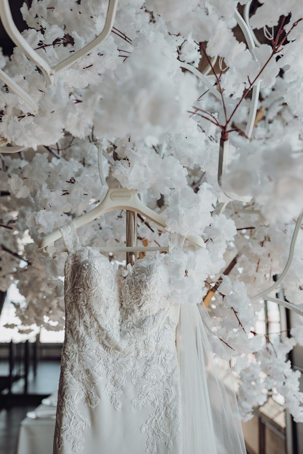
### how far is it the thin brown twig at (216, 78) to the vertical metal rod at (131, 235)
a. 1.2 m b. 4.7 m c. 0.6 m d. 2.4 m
c.

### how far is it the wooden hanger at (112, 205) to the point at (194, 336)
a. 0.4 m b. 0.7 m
a.

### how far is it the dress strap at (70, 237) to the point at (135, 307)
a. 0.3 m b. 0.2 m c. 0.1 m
a.

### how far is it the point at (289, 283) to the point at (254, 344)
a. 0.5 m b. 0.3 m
b.

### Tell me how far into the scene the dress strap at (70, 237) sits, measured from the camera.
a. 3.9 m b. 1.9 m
b.

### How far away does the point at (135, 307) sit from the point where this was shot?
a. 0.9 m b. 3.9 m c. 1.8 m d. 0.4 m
c.

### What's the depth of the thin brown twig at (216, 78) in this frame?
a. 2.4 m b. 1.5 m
b.

